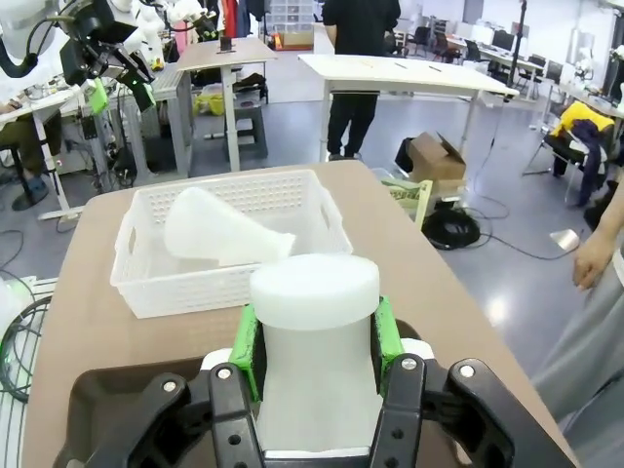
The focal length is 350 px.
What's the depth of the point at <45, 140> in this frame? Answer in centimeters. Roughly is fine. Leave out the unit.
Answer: 177
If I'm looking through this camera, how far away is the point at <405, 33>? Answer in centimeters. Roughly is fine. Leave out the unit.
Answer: 546
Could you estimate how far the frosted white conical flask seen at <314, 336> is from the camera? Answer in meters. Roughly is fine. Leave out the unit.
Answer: 0.12
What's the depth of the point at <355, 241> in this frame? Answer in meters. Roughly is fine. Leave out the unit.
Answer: 0.54
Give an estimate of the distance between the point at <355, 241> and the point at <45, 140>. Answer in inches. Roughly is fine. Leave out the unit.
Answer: 90
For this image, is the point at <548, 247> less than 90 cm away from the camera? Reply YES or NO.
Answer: NO
